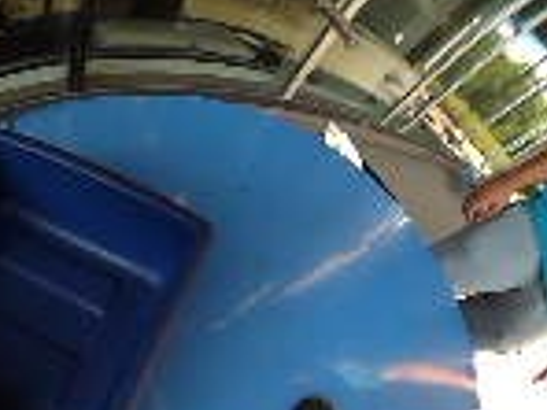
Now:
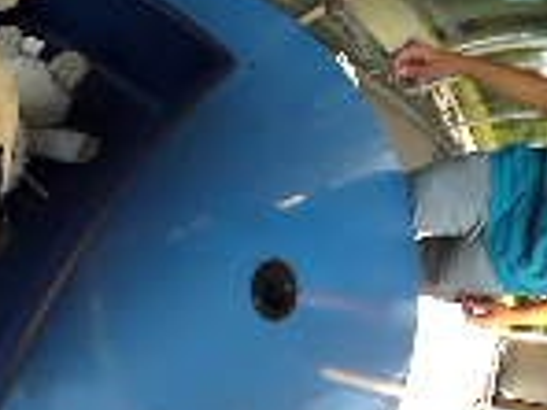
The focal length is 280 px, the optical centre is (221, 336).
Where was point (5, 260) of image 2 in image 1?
out of view
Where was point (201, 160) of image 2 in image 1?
[214, 314]
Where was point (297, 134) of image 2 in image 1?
[307, 246]
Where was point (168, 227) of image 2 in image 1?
[192, 396]
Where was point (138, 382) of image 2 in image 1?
out of view
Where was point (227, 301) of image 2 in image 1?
out of view
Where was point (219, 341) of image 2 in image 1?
out of view
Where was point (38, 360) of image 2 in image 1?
out of view
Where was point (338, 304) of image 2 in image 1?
out of view
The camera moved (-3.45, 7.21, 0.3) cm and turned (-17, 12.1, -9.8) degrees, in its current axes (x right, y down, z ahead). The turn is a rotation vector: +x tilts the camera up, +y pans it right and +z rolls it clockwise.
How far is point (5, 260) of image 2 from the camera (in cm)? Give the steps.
Match in image 1: out of view, so can't triangulate
Estimated depth ≈ 17.4 cm
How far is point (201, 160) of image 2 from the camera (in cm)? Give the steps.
Match in image 1: (214, 314)
Lens distortion: too large to triangulate
Estimated depth ≈ 26.1 cm
